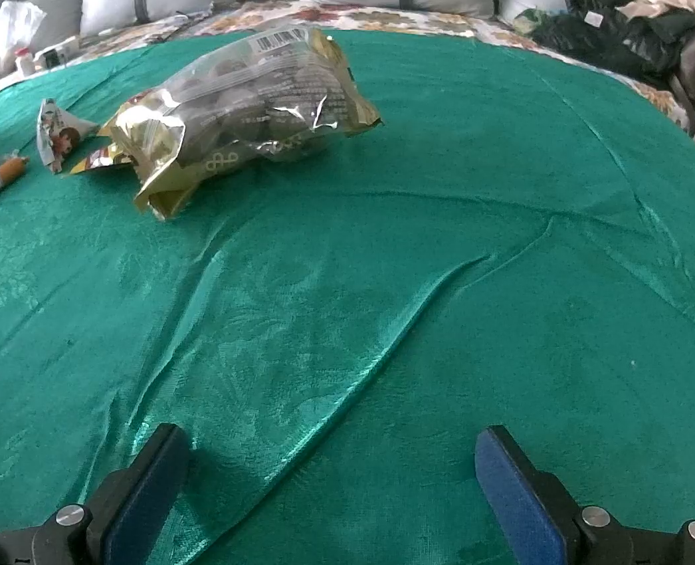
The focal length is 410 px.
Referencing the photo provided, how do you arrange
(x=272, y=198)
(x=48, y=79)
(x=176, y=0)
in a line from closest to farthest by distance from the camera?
(x=272, y=198), (x=48, y=79), (x=176, y=0)

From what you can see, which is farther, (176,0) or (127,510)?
(176,0)

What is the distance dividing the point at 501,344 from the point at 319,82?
0.145 meters

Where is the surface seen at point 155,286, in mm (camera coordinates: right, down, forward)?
(-79, 1, 156)

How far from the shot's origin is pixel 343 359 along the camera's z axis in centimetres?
13.5

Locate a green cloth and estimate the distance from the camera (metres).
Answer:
(400, 314), 0.149 metres

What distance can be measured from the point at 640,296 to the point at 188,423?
0.658ft

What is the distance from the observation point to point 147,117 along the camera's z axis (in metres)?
0.175

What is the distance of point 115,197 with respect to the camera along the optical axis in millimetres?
201

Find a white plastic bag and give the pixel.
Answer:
(11, 38)

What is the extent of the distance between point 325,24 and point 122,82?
59.3 cm

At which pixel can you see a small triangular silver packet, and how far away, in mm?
[61, 137], 225 mm

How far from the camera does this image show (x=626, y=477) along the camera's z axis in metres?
0.104

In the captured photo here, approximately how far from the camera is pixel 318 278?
0.525 ft

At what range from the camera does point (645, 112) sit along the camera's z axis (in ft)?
1.199

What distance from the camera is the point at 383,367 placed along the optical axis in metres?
0.134

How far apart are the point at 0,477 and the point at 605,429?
219 millimetres

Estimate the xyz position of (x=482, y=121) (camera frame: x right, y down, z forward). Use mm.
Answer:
(97, -116, 267)

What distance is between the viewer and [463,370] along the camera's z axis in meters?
0.133

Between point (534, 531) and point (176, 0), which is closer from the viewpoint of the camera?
point (534, 531)
